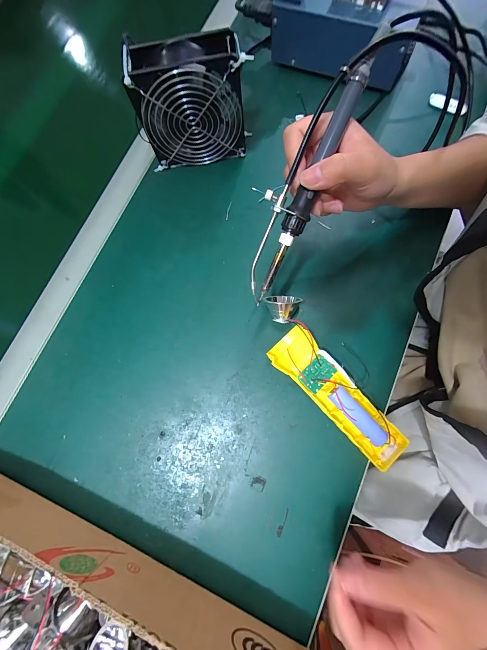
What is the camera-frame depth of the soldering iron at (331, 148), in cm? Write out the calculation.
Edges: (379, 28), (258, 305)
Real span parallel to the image plane ≈ 24.2 cm
Span in the image = √((379 - 258)² + (305 - 28)²) = 302 px
Focal length ≈ 280 px
Distance = focal length · real span / span in the image = 280 · 24.2 / 302 = 22.4 cm
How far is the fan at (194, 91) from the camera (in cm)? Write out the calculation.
Edges: (186, 34), (186, 166)
Real span parallel to the image plane ≈ 16.0 cm
Span in the image = 166 - 34 = 132 px
Distance = focal length · real span / span in the image = 280 · 16.0 / 132 = 33.9 cm
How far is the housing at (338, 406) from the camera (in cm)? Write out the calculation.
Edges: (281, 338), (399, 457)
Real span parallel to the image plane ≈ 17.8 cm
Span in the image = √((399 - 281)² + (457 - 338)²) = 168 px
Distance = focal length · real span / span in the image = 280 · 17.8 / 168 = 29.7 cm
